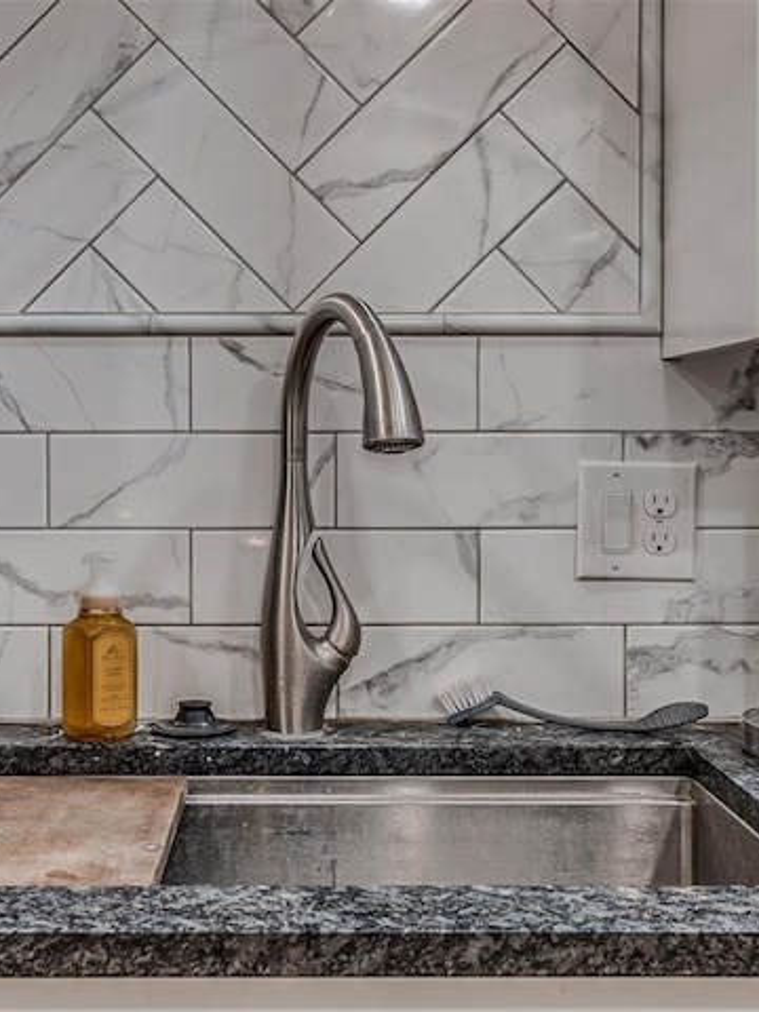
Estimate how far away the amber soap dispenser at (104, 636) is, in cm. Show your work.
Edges: (99, 554), (99, 741)
Physical span across the line of sight ≈ 18.3 cm
Apparent span = 741 − 554 = 187 px
Focal length ≈ 1260 px
Distance = focal length × physical span ÷ apparent span = 1260 × 18.3 ÷ 187 = 123.3 cm
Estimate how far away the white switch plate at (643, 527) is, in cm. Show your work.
Edges: (576, 520), (697, 520)
Physical span across the line of sight ≈ 12.6 cm
Apparent span = 697 − 576 = 121 px
Distance = focal length × physical span ÷ apparent span = 1260 × 12.6 ÷ 121 = 131.2 cm
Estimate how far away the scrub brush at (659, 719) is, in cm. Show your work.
Edges: (439, 702), (707, 716)
Physical span across the line of sight ≈ 27.2 cm
Apparent span = √((707 − 439)² + (716 − 702)²) = 268 px
Distance = focal length × physical span ÷ apparent span = 1260 × 27.2 ÷ 268 = 127.9 cm
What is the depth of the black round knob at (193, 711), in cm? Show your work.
Edges: (173, 721), (218, 721)
Physical span across the line of sight ≈ 4.5 cm
Apparent span = 218 − 173 = 45 px
Distance = focal length × physical span ÷ apparent span = 1260 × 4.5 ÷ 45 = 126.0 cm
